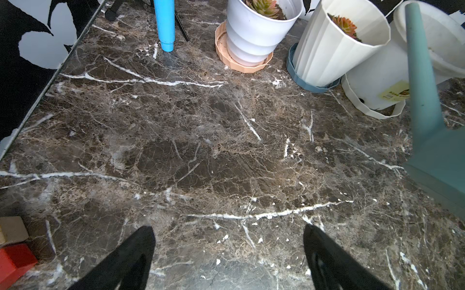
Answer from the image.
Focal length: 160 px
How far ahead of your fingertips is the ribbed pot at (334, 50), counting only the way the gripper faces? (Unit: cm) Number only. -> 25.5
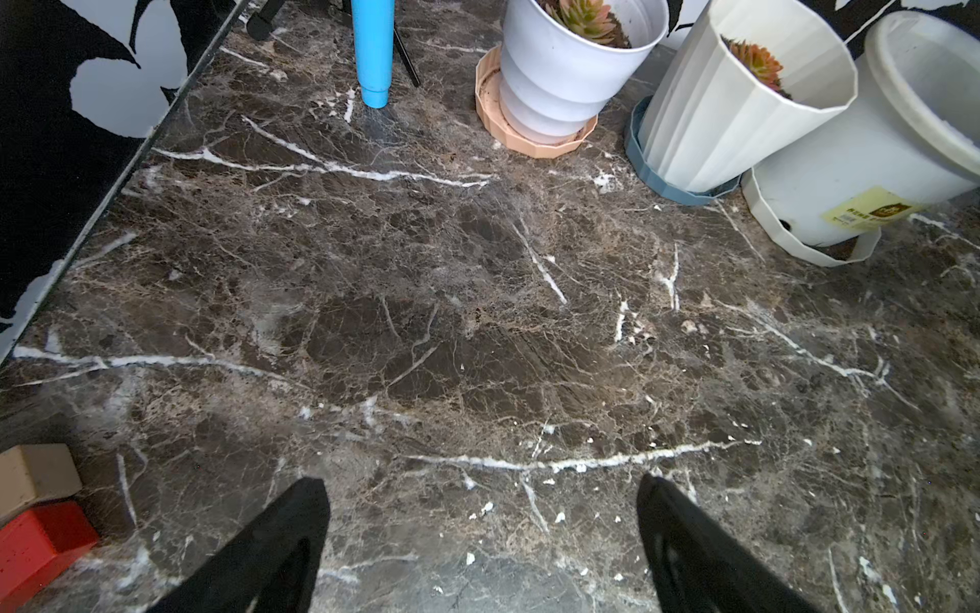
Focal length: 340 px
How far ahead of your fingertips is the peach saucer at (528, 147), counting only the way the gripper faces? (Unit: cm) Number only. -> 30.5
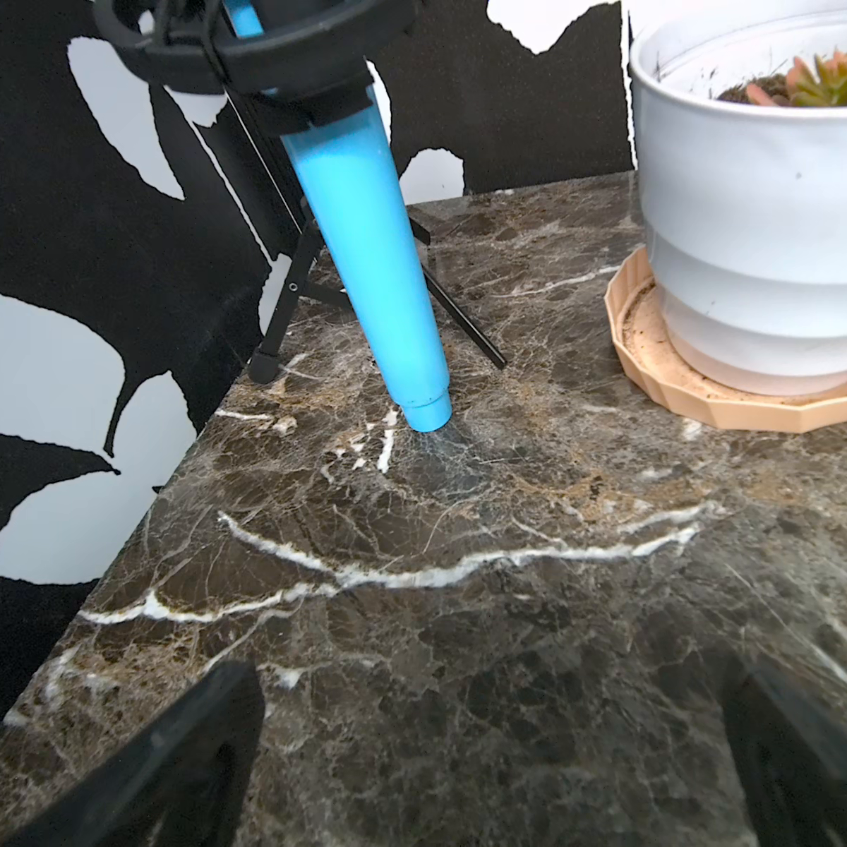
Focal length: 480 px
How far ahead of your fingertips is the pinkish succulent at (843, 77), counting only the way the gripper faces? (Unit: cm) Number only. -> 12.9
